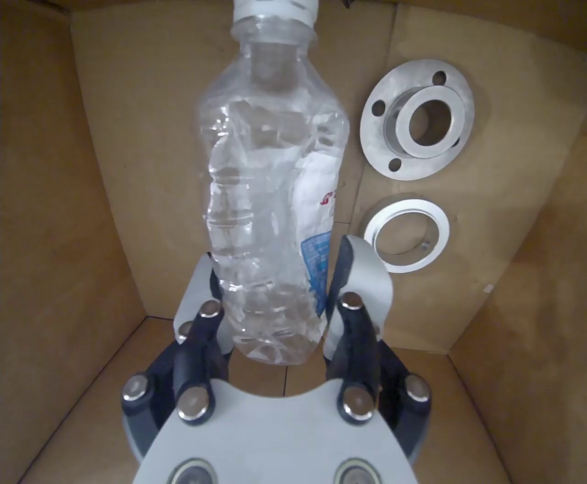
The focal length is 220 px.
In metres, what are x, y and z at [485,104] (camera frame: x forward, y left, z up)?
(0.104, -0.104, 0.073)

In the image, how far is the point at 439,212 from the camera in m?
0.13

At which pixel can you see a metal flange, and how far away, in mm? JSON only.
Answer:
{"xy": [415, 125], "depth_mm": 114}

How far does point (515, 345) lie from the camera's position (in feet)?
0.45

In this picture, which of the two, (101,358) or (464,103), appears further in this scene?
(101,358)

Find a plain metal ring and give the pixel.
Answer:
(406, 233)

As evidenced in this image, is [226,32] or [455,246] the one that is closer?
[226,32]

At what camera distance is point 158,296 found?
20.0 cm

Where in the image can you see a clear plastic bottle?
[270, 183]

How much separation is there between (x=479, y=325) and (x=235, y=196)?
0.21 metres

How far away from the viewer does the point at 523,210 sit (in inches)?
5.01

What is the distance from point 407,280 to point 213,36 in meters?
0.20

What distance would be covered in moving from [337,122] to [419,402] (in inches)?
3.58

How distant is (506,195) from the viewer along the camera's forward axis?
0.408 feet

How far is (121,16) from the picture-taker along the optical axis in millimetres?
105

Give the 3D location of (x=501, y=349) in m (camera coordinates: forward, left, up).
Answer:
(0.148, -0.156, -0.077)

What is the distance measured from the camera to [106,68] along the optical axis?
118mm

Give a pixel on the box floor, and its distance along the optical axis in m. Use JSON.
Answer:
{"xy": [141, 183], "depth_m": 0.151}

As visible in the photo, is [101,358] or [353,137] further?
[101,358]

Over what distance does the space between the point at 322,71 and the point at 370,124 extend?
0.04m

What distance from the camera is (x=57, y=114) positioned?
11.2cm
